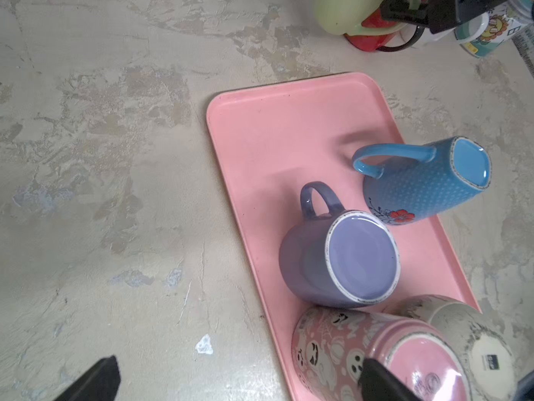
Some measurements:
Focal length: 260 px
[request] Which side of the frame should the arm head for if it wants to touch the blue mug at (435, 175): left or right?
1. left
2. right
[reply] 2
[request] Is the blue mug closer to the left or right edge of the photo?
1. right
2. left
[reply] 1
